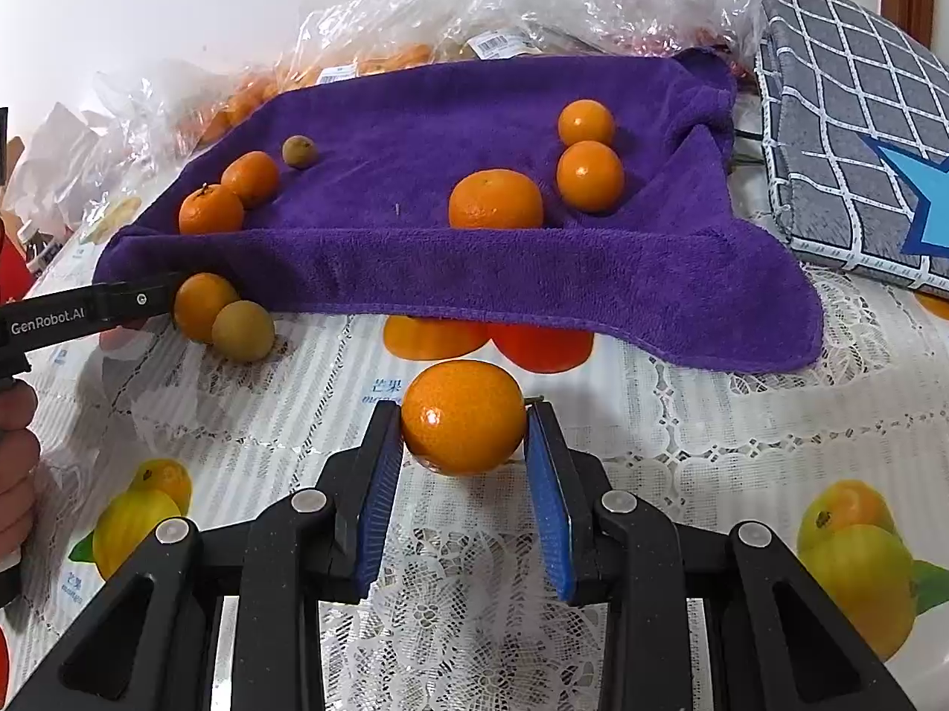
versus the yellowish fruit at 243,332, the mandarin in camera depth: closer
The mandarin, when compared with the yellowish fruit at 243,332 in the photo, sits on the right.
